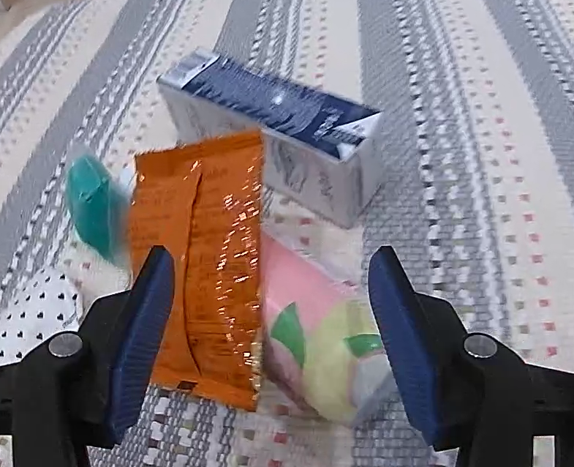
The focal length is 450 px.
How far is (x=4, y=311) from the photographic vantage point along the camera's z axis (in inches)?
8.38

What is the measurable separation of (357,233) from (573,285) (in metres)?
0.120

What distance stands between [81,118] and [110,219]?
0.155m

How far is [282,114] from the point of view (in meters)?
0.222

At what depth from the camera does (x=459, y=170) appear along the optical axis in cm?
25.0

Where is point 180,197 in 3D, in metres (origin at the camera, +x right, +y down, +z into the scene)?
(-0.046, -0.015, 0.193)

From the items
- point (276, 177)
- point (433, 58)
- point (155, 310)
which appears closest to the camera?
point (155, 310)

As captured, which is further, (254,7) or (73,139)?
(254,7)

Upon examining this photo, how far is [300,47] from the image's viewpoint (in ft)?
1.121

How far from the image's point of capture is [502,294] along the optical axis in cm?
20.4

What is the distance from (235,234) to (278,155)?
0.234ft

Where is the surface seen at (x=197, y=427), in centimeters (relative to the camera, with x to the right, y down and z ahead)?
(-3.9, 9.0, 19.0)

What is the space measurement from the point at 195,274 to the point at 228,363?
0.037m

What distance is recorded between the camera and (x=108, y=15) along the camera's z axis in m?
0.411

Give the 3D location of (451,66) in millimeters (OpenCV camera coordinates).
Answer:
(123, -119, 302)

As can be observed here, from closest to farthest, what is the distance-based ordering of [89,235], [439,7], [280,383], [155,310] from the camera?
[155,310], [280,383], [89,235], [439,7]

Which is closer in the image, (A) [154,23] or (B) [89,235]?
(B) [89,235]

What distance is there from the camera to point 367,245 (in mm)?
234

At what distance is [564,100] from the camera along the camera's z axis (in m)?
0.270

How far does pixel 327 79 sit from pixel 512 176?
0.151 meters

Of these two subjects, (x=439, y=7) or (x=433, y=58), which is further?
(x=439, y=7)

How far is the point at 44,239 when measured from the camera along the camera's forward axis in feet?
0.859

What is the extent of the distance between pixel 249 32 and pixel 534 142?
25.2 cm
